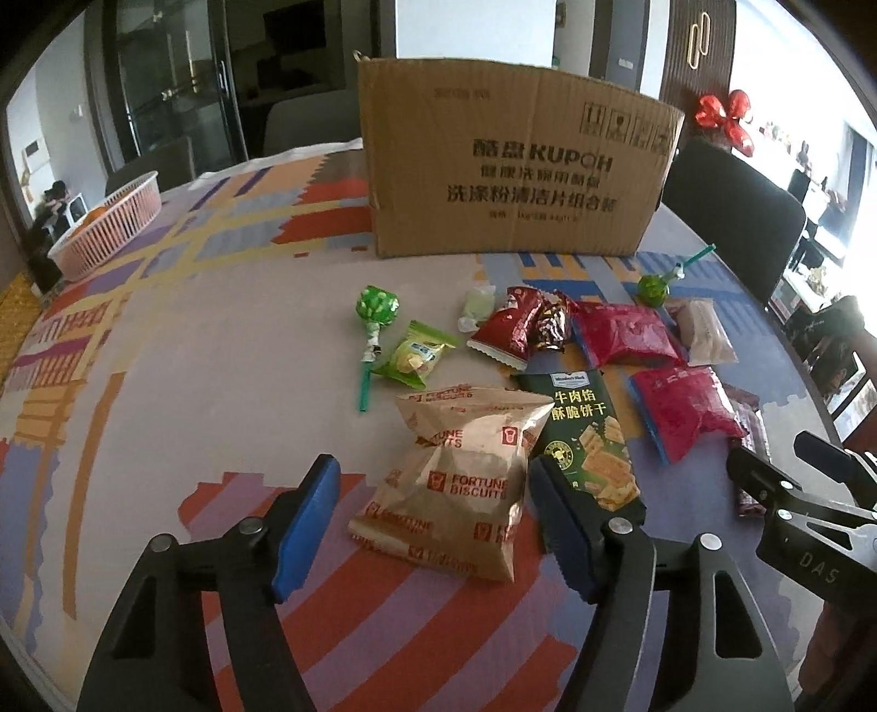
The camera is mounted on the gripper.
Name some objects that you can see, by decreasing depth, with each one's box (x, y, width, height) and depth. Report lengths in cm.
green lollipop: [637, 244, 79, 64], 20.5 cm
green lollipop: [356, 285, 44, 127], 18.1 cm
cardboard box: [359, 59, 325, 198], 17.8 cm
red candy packet: [573, 302, 113, 67], 17.8 cm
brown wrapped candy: [531, 292, 40, 59], 17.5 cm
red candy packet: [467, 286, 77, 85], 17.4 cm
beige snack packet: [665, 298, 73, 68], 17.1 cm
green wrapped candy: [373, 320, 83, 70], 16.4 cm
dark green biscuit packet: [511, 370, 134, 154], 14.3 cm
red candy packet: [630, 366, 117, 97], 13.8 cm
beige snack packet: [349, 384, 204, 197], 10.7 cm

